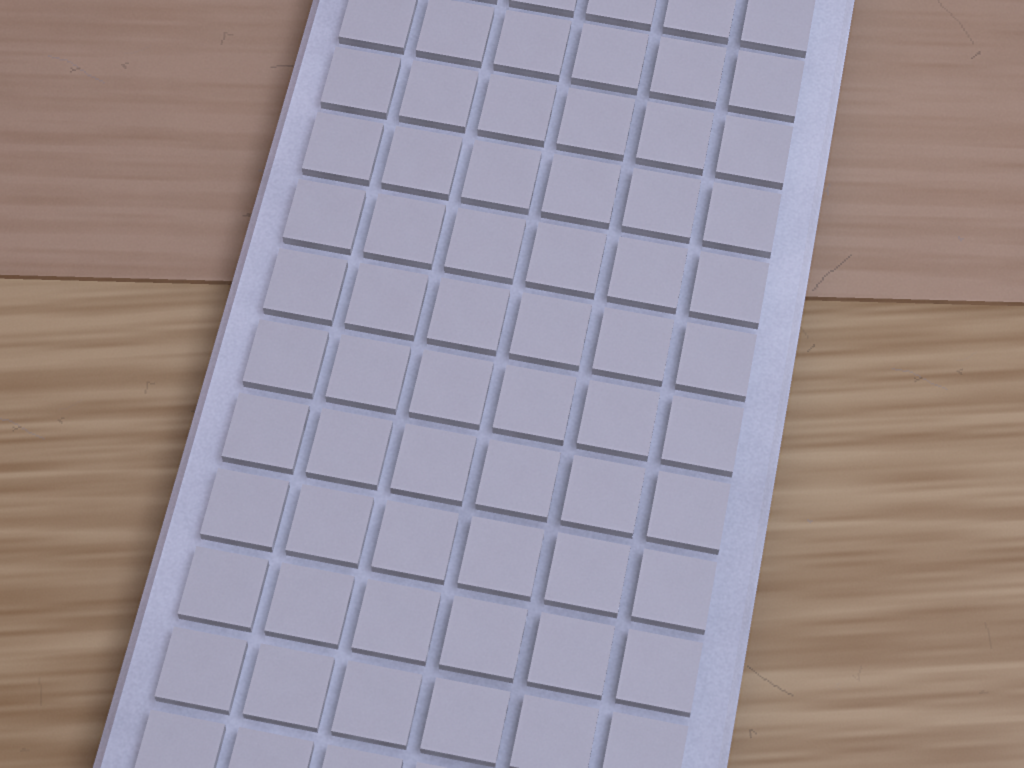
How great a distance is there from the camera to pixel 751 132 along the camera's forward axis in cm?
59.4

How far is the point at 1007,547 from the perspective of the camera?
1.859 feet

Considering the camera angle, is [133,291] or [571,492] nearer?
[571,492]

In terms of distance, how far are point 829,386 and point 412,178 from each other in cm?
10.9

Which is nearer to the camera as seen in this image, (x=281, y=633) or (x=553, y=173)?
(x=281, y=633)

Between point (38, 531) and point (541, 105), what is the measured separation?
15.4cm

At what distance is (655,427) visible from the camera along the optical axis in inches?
22.10

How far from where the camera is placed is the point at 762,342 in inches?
22.50

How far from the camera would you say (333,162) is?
58.8cm

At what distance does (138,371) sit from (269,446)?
4.7 cm

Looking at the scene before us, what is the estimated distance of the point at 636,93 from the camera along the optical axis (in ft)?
1.971

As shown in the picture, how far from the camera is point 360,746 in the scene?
1.726ft

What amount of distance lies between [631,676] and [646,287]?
9.4 centimetres

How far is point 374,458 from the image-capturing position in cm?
55.3

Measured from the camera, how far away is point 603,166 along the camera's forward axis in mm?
589

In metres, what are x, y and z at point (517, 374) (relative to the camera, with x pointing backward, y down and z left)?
(-0.563, -0.002, -0.001)

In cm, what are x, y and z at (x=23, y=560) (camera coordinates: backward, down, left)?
(-56.1, 3.9, 10.9)

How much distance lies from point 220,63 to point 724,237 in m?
0.135

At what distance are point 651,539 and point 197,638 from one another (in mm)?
100

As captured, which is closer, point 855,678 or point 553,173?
point 855,678

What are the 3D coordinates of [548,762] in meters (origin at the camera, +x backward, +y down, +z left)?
(-0.522, 0.079, -0.008)
